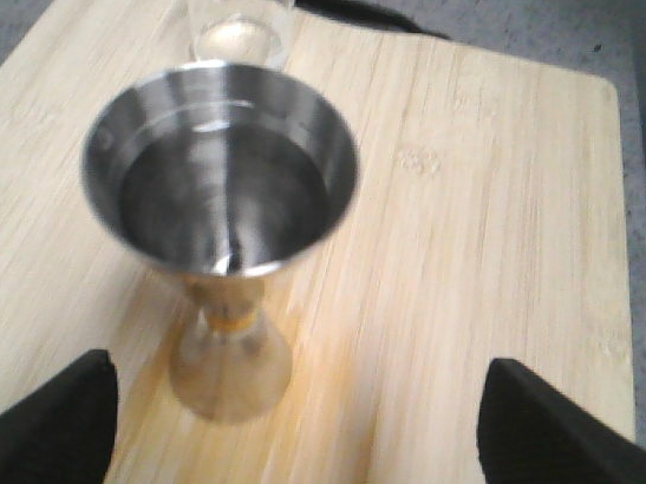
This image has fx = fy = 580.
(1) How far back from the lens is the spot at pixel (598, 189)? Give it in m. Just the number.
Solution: 0.259
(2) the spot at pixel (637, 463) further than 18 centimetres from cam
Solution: No
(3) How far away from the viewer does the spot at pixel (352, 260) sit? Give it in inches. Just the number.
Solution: 8.9
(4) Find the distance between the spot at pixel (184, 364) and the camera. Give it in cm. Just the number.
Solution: 19.8
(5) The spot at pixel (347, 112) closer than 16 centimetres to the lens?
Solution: No
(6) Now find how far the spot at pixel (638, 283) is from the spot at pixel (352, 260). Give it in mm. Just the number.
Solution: 119
